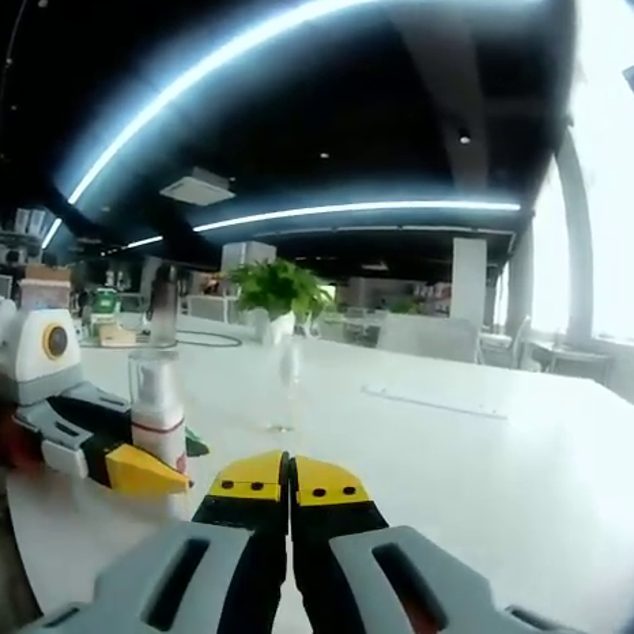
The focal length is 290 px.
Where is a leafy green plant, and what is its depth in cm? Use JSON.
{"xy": [276, 286], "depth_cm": 95.8}
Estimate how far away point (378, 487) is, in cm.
22.3
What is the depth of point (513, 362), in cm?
202.0
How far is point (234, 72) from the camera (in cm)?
173.8
